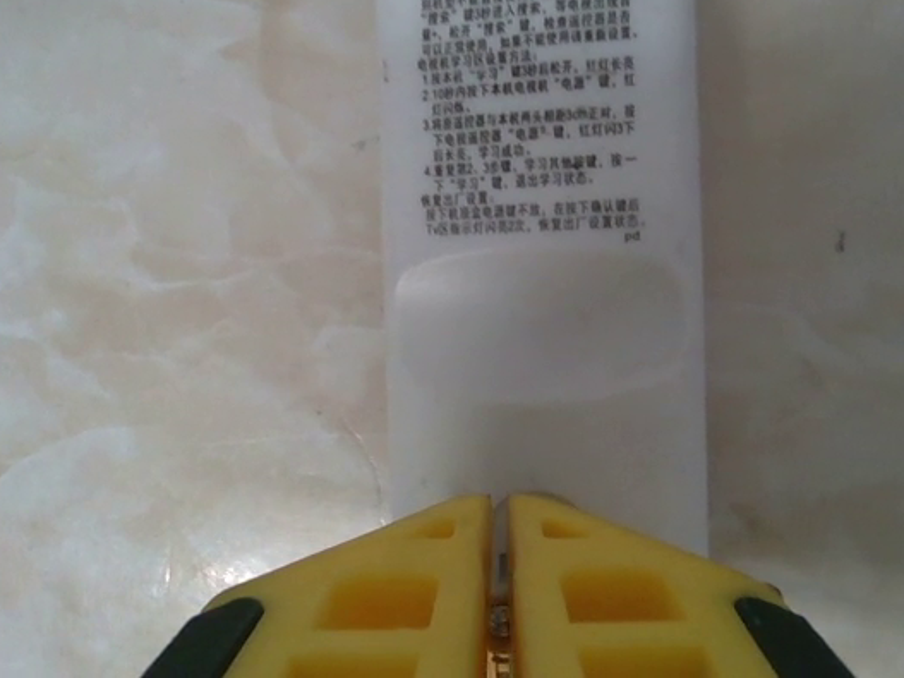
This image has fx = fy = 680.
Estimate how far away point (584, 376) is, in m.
0.096
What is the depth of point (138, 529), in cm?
12.9
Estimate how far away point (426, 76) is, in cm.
10.0
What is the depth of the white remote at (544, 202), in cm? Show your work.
True span: about 4.6 cm
Endpoints: (385, 207), (699, 199)
Apparent span = sqrt((699 - 385)^2 + (207 - 199)^2) = 314 px
Depth = focal length * true span / apparent span = 680 * 4.6 / 314 = 10.0 cm
